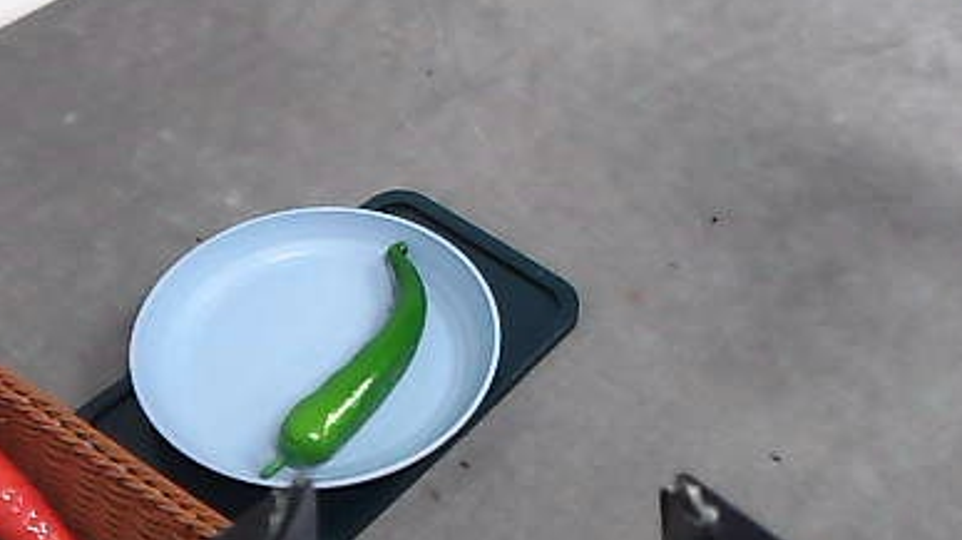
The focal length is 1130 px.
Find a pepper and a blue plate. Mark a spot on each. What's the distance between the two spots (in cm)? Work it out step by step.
Pepper: pixel (351, 396), depth ≈ 60.7 cm
Blue plate: pixel (267, 304), depth ≈ 67.2 cm
Difference in the image plane ≈ 7.6 cm
Depth difference = 67.2 - 60.7 = 6.5 cm
Distance = √(difference in the image plane² + depth difference²) = √(7.6² + 6.5²) = 10.0 cm
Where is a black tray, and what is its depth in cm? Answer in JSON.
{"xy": [538, 304], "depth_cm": 67.3}
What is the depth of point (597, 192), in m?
0.75
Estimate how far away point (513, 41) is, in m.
0.87
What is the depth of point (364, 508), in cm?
57.4
